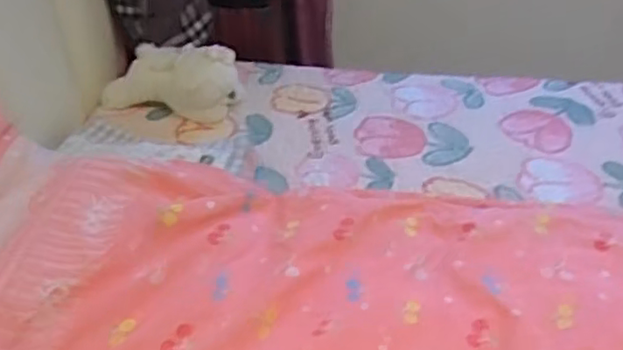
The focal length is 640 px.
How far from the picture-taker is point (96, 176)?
99.8cm

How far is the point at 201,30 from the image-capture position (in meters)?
1.565

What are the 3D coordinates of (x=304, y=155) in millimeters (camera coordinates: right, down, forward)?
(-13, -40, 1289)

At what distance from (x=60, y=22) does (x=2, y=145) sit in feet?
1.397

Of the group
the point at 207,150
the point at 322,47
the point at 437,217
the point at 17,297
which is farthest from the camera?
the point at 322,47

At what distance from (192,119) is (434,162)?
538 millimetres

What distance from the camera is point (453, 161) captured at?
49.02 inches

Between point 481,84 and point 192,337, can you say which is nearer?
point 192,337

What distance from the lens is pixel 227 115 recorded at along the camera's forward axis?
4.640 feet

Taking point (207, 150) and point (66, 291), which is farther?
point (207, 150)

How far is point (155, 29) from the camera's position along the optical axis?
151.8 centimetres

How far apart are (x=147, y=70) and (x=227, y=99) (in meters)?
0.196

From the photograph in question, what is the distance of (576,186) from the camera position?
1159 mm

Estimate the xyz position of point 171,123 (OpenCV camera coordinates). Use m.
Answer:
(-0.305, -0.112, 1.400)

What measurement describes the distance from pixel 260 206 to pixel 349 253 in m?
0.178

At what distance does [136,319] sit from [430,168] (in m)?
0.635

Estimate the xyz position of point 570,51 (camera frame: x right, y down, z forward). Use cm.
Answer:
(93.3, -44.7, 231.2)

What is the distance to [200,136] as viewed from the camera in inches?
53.28

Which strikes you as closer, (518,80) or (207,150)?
(207,150)

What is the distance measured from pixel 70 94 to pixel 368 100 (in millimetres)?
649

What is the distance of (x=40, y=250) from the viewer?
0.875m

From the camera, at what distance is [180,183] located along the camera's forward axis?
103.3 centimetres

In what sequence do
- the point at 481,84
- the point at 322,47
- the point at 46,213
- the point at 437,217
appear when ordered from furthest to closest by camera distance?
1. the point at 322,47
2. the point at 481,84
3. the point at 437,217
4. the point at 46,213
